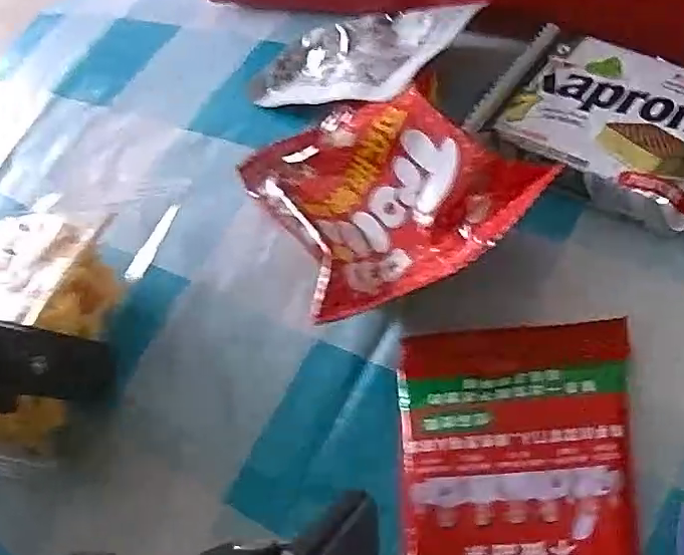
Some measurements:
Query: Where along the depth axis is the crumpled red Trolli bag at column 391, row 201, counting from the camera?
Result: Roughly 22.1 centimetres.
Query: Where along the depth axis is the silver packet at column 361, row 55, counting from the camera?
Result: Roughly 25.1 centimetres.
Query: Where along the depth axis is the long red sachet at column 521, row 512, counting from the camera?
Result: Roughly 15.2 centimetres.
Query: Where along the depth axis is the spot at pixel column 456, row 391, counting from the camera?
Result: Roughly 18.7 centimetres.
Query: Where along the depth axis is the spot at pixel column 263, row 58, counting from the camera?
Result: Roughly 30.7 centimetres.
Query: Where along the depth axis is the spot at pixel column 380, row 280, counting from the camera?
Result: Roughly 21.0 centimetres.
